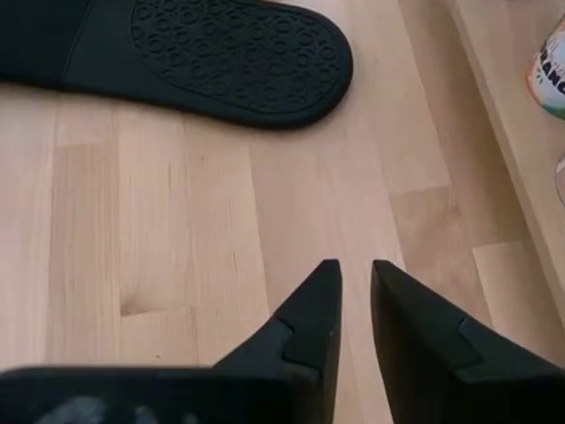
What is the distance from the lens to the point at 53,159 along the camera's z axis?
32.4 cm

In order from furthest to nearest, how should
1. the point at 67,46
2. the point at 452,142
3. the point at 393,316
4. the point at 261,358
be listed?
1. the point at 67,46
2. the point at 452,142
3. the point at 393,316
4. the point at 261,358

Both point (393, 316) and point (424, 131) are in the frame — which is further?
point (424, 131)

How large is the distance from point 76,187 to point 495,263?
29.2 centimetres

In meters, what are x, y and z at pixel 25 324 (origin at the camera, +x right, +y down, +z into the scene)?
(-0.160, 0.070, 0.282)

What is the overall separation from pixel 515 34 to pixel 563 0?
5.2cm

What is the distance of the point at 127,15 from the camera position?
0.350 metres

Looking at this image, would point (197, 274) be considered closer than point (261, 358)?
No

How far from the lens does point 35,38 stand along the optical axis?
341 millimetres

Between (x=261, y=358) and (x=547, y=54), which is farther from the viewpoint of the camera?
(x=547, y=54)

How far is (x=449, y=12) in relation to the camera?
0.356 meters

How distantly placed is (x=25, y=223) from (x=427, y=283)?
27.2cm

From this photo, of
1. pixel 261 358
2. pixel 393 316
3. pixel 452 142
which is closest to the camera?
pixel 261 358

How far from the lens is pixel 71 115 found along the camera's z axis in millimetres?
337

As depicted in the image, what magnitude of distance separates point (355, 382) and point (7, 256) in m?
0.240

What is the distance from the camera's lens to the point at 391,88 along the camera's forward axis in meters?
0.332

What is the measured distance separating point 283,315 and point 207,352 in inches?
8.30

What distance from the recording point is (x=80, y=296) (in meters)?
0.287

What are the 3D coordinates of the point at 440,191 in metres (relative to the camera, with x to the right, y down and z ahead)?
(0.112, -0.015, 0.300)

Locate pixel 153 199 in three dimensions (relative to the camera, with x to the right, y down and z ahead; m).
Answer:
(-0.088, -0.009, 0.308)

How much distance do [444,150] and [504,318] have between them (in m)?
0.124

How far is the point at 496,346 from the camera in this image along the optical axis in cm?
6.3

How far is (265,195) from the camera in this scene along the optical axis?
1.002ft
